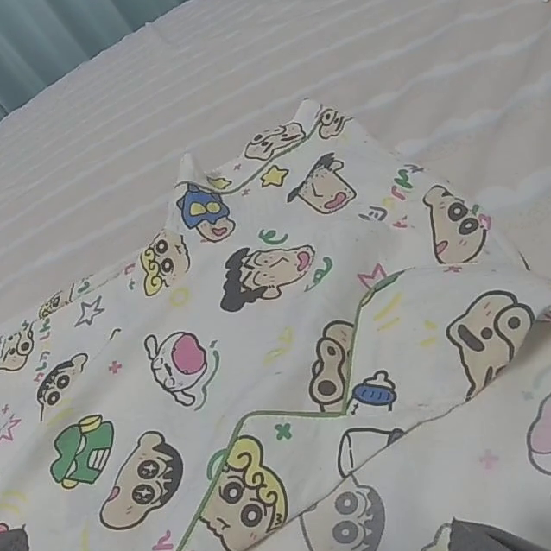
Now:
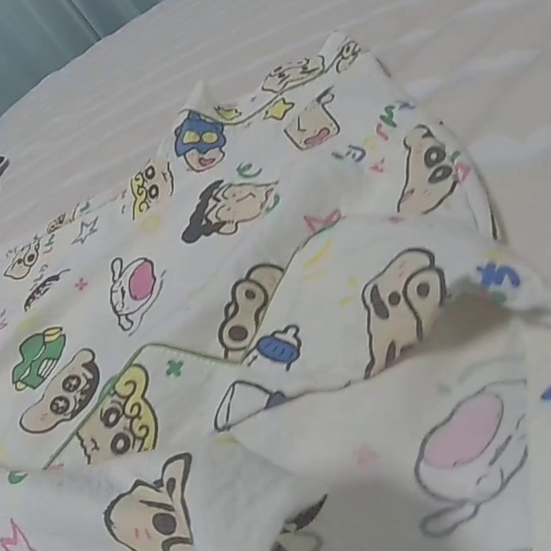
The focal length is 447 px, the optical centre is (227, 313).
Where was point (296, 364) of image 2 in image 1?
[397, 403]
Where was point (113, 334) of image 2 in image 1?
[175, 412]
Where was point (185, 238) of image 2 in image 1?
[225, 307]
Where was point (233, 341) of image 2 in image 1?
[325, 395]
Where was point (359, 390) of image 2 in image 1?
[462, 412]
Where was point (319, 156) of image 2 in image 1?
[348, 219]
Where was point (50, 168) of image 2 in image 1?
[4, 250]
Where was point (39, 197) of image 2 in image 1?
[2, 281]
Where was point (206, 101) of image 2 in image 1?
[198, 173]
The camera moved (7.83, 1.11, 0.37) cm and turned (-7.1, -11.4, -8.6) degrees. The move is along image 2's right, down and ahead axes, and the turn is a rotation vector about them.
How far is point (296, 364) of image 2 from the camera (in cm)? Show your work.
Same point in image 1: (397, 403)
Lens distortion: too large to triangulate
Depth ≈ 16.8 cm
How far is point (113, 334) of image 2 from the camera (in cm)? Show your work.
Same point in image 1: (175, 412)
Lens distortion: small
Corrected for the turn = (175, 412) rotated by (7.1, 11.4, 8.6) degrees = (254, 353)
Shift in x = 254 − 113 = 141 px
Pixels from centre = 254 − 227 = 27 px
Depth = (focal length × move right − pixels from centre × move ahead) ÷ shift = (447 × 7.83 − 27 × 0.37) ÷ 141 = (3500.01 − 9.99) ÷ 141 = 3490.02 ÷ 141 = 24.8 cm
